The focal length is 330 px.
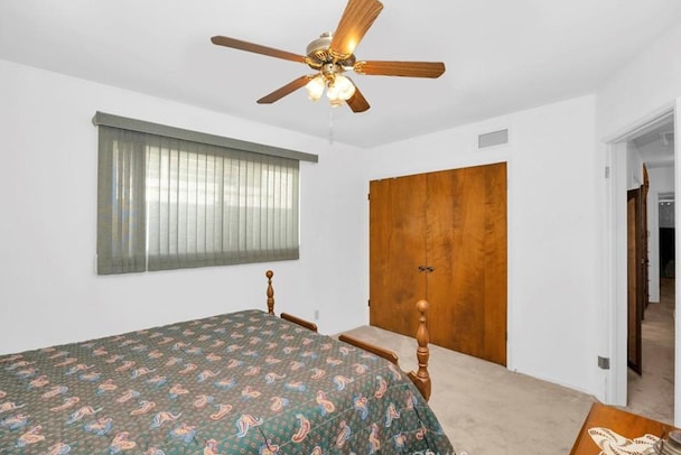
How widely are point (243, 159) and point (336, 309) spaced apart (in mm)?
2116

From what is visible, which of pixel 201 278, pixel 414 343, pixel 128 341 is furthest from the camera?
pixel 414 343

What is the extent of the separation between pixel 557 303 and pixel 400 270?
1.71m

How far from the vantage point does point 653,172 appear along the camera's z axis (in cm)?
597

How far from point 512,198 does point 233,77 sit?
8.72 feet

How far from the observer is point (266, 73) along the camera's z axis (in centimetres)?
232

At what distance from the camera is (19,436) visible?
1112 millimetres

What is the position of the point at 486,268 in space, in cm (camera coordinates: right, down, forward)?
(148, 42, 327)

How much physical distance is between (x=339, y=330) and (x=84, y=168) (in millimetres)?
3090

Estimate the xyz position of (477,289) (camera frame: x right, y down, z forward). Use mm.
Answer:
(1420, 643, 3332)

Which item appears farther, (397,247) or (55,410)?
(397,247)

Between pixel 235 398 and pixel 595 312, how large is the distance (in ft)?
9.19

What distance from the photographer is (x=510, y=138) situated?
310 cm

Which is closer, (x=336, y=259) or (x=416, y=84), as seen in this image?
(x=416, y=84)

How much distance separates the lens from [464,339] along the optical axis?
3425 millimetres

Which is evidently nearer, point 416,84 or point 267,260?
point 416,84

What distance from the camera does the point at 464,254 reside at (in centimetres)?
343

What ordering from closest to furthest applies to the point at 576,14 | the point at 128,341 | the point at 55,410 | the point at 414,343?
the point at 55,410, the point at 576,14, the point at 128,341, the point at 414,343

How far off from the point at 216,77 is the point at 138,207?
123cm

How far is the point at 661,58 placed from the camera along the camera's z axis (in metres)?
1.82

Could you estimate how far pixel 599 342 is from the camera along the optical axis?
8.37ft

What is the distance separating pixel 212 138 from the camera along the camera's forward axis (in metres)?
3.01

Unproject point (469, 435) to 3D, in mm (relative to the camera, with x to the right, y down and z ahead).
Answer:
(847, 1358, 2104)
